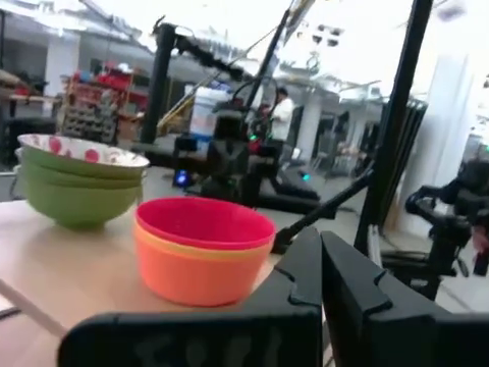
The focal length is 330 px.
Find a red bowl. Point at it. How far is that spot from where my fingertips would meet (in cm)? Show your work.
Where the fingertips would meet: at (323, 244), depth ~ 11.0 cm
Red bowl: at (199, 222), depth ~ 33.0 cm
Ahead = object depth - fingertip depth = 33.0 - 11.0 = 22.0 cm
Right of the fingertips ~ -10.4 cm
Down from the fingertips ~ 1.7 cm
Straight-line distance = sqrt(ahead**2 + right**2 + down**2) = sqrt(22.0**2 + (-10.4)**2 + 1.7**2) = 24.4 cm
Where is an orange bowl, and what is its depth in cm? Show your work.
Position in the image: (205, 281)
Edge pixels: (137, 264), (256, 277)
Size in the image = sqrt((256 - 137)**2 + (277 - 264)**2) = 120 px
Real size ~ 9.9 cm
Distance from the camera = focal length * real size / size in the image = 330 * 9.9 / 120 = 27.2 cm
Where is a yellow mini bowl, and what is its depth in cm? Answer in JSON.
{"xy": [199, 253], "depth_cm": 24.5}
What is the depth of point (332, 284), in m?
0.083
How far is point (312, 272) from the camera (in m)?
0.074
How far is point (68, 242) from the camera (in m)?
0.334
